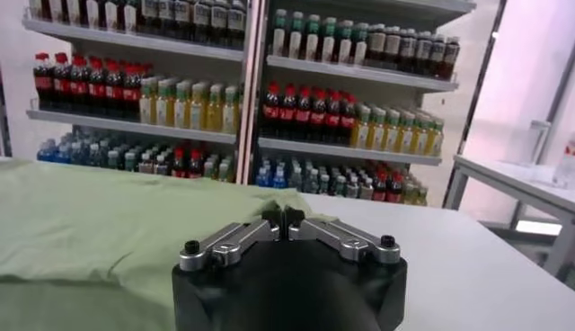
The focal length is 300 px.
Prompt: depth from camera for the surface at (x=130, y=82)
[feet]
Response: 4.2ft.

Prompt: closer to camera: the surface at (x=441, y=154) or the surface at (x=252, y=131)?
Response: The surface at (x=252, y=131).

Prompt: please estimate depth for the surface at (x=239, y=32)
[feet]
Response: 4.3ft.

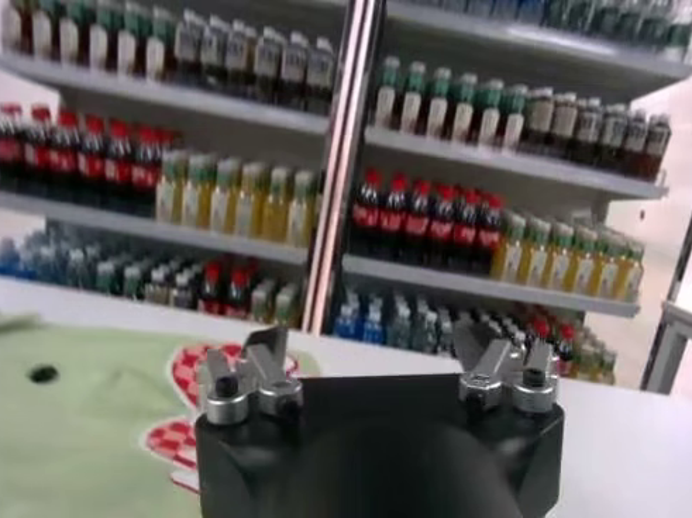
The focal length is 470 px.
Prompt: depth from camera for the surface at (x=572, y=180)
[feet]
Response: 4.2ft.

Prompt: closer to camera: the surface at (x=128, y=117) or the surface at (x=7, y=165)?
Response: The surface at (x=7, y=165).

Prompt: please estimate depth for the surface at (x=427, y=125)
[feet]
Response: 4.3ft.

